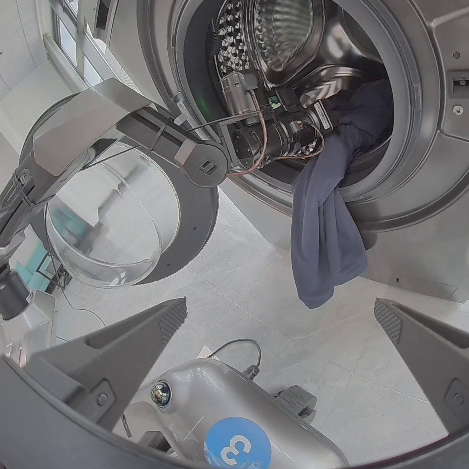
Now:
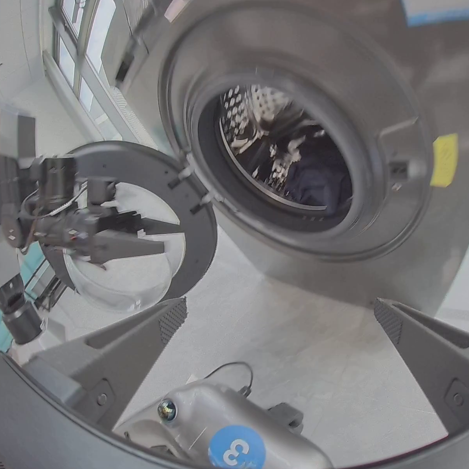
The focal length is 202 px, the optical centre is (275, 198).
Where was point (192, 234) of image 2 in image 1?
[188, 196]
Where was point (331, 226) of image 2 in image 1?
[360, 178]
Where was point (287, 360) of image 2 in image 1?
[298, 341]
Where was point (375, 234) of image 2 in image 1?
[417, 188]
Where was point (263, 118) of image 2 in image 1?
[271, 68]
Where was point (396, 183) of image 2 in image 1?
[457, 104]
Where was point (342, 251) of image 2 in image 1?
[370, 214]
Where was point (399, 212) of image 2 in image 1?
[457, 153]
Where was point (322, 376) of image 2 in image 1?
[337, 361]
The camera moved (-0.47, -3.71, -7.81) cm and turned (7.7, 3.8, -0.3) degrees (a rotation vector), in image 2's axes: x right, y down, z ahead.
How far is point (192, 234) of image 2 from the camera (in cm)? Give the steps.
In image 1: (188, 196)
Lens distortion: too large to triangulate
Depth ~ 44.7 cm
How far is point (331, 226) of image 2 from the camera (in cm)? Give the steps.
In image 1: (360, 178)
Lens distortion: small
Without the rotation = (360, 178) rotated by (-7.7, -3.8, 0.3) degrees = (344, 206)
Parallax in y = 206 - 226 = -20 px
Pixels from centre = 206 - 198 = 8 px
Depth = (focal length * move down - pixels from centre * move ahead) / parallax = (202 * (-3.71) - 8 * (-7.81)) / (-20) = (-749.42 - (-62.48)) / (-20) = -686.94 / (-20) = 34.3 cm
